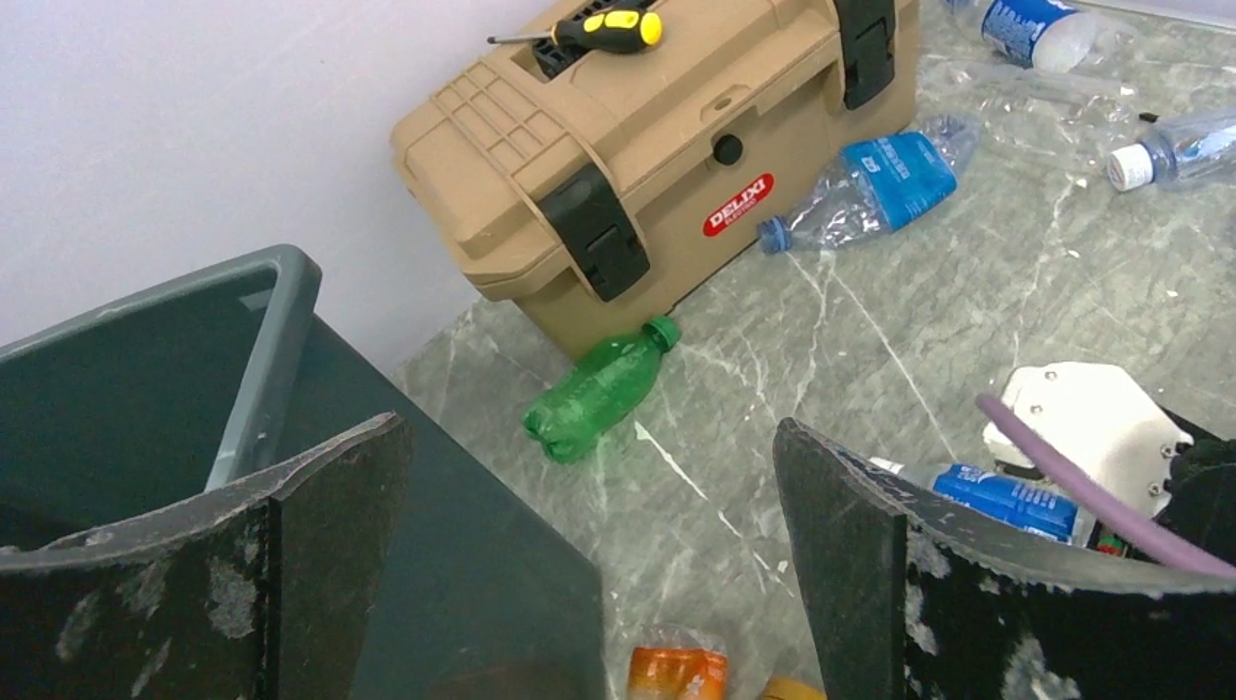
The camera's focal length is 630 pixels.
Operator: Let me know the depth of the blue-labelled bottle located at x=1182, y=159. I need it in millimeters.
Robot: 462 mm.
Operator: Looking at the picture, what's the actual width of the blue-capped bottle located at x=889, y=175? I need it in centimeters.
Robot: 8.6 cm.
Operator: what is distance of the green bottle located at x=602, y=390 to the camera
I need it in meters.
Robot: 0.533 m.
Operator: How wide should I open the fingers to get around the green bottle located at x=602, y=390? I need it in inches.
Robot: 2.4 in.
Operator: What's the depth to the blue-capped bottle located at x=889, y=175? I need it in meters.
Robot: 0.546 m.
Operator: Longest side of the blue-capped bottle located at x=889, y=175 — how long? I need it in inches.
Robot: 7.5 in.
